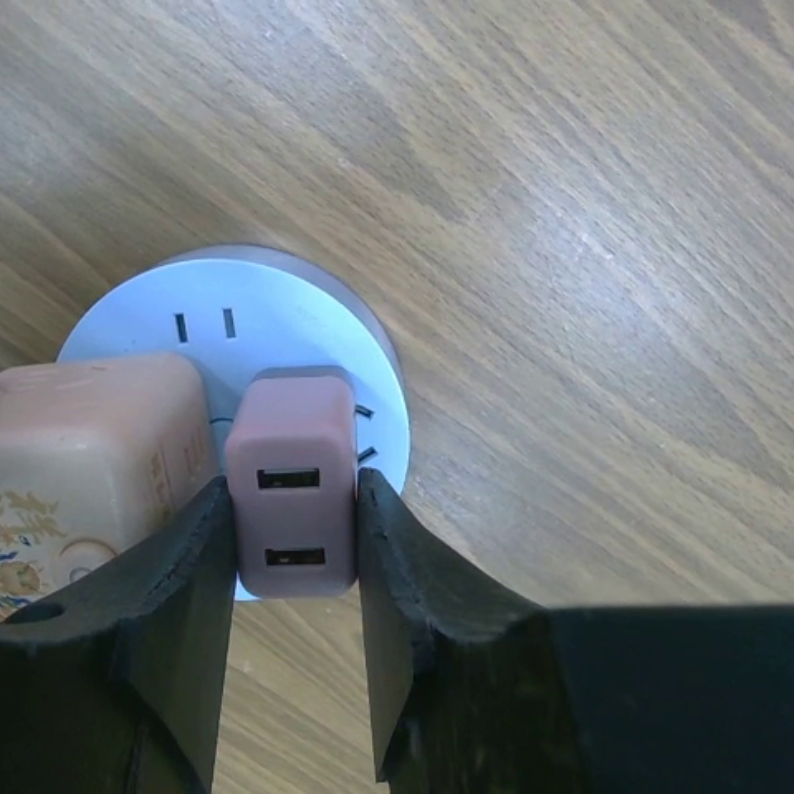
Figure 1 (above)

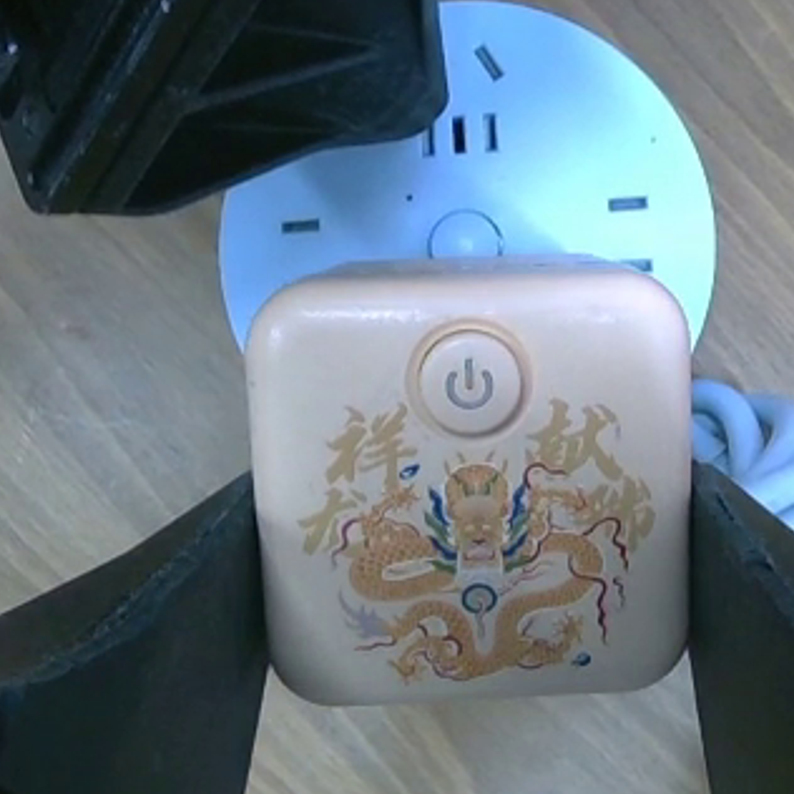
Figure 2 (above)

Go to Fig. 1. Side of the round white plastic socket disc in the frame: left.
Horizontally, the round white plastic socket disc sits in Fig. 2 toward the right.
